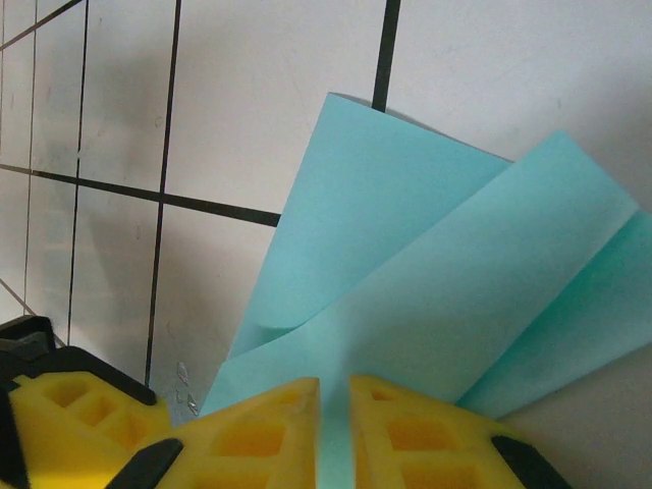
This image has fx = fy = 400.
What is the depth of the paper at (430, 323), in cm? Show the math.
Actual span ≈ 3.1 cm
Edge pixels: (382, 264), (477, 379)
Span in the image = √((477 - 382)² + (379 - 264)²) = 149 px
Distance from the camera = focal length · actual span / span in the image = 400 · 3.1 / 149 = 8.3 cm
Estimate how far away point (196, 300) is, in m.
0.14
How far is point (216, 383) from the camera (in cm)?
13.5
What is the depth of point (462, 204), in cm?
8.0
